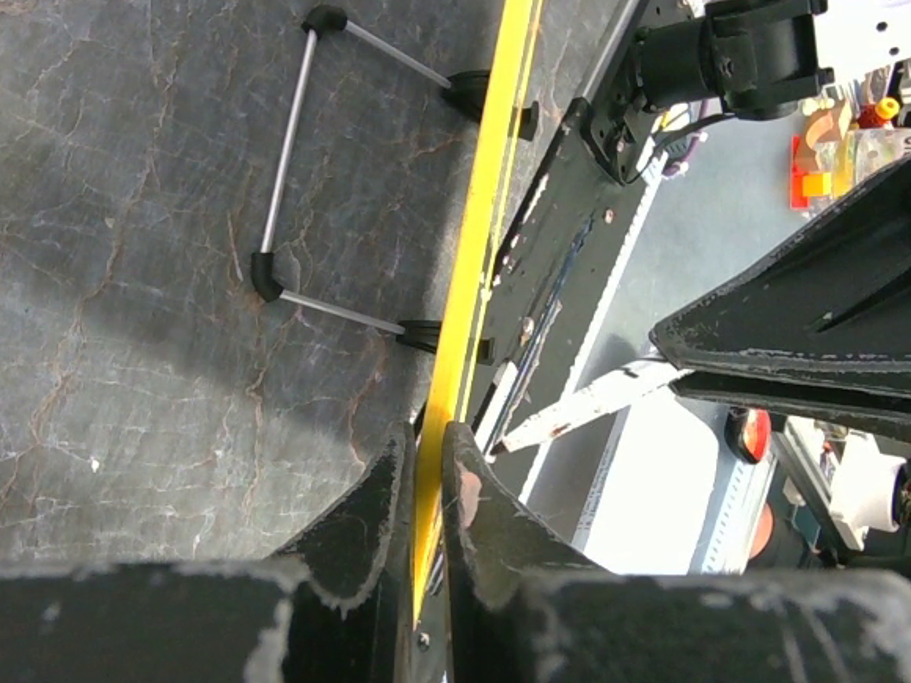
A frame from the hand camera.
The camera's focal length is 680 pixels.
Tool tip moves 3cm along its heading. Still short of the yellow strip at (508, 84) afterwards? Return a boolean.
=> true
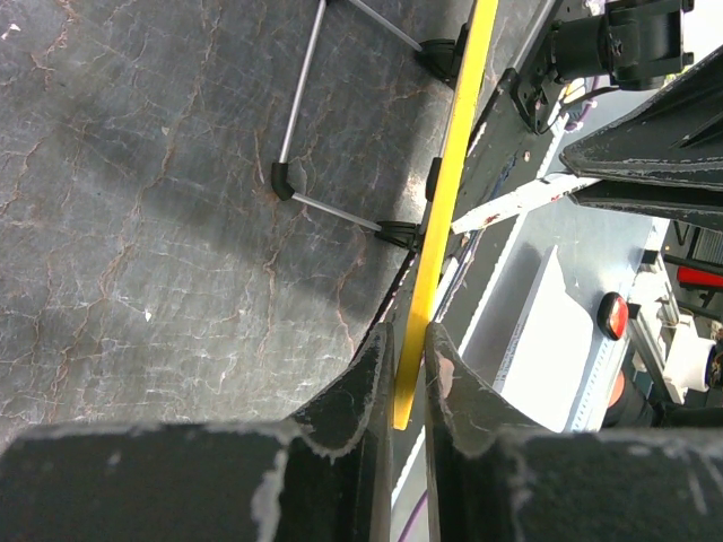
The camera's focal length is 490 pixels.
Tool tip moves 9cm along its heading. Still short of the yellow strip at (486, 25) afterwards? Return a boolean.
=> false
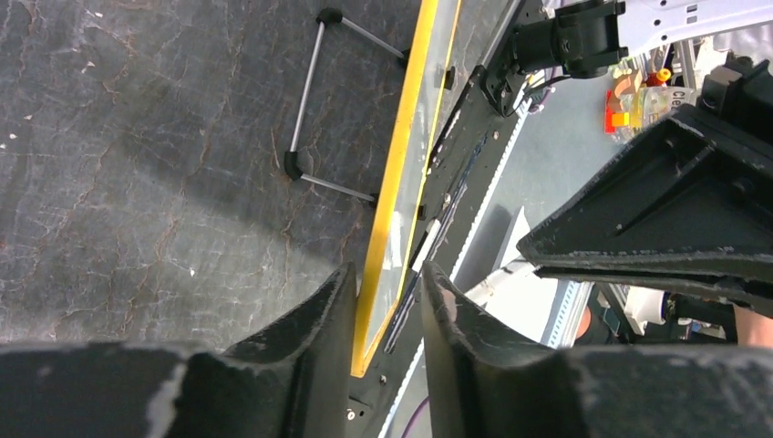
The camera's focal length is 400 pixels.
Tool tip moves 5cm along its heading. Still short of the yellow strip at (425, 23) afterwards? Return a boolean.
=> true
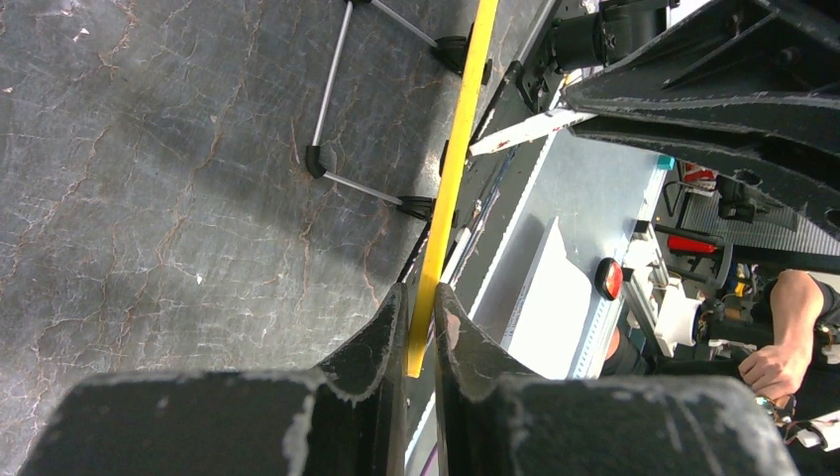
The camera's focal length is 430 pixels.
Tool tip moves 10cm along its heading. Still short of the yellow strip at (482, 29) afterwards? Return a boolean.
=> false
